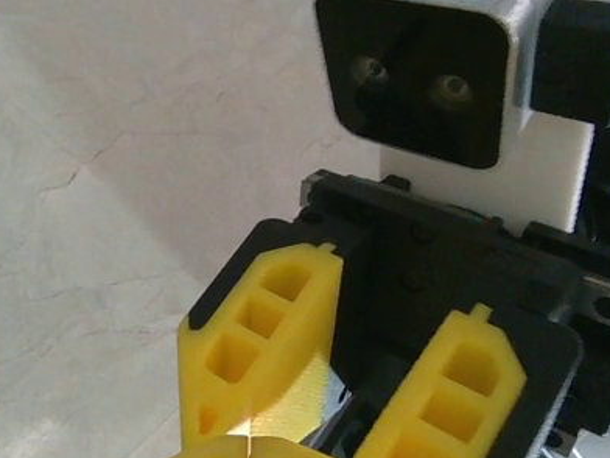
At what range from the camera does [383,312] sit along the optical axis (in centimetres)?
17.4

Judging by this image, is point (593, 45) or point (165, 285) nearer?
point (593, 45)

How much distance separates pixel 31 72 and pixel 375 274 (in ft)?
0.703

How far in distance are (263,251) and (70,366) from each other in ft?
0.595

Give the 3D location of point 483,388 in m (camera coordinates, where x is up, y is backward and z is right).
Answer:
(-0.033, -0.130, 0.037)

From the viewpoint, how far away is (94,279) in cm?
30.6

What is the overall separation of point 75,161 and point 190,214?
3.46 inches

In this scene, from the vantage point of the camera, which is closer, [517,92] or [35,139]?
[517,92]

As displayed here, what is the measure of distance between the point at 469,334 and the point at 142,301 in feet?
0.780

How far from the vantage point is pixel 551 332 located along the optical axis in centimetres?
13.0

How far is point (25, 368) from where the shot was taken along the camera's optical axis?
26.7cm

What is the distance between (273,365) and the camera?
0.131m

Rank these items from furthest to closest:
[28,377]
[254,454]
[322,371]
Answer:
1. [28,377]
2. [322,371]
3. [254,454]

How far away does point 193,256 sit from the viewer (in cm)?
37.3

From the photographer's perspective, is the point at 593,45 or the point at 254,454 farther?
the point at 593,45

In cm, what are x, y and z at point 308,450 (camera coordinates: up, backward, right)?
(-3.0, -8.3, 0.0)

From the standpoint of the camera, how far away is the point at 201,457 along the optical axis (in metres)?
0.080

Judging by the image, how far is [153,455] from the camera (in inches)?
12.79

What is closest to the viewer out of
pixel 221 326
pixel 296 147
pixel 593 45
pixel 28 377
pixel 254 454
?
pixel 254 454

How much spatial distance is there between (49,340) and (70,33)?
16.0 cm

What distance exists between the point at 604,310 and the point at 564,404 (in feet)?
0.088

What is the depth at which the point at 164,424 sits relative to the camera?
33.4cm

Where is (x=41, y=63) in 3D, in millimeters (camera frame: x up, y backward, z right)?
(83, -295, -132)
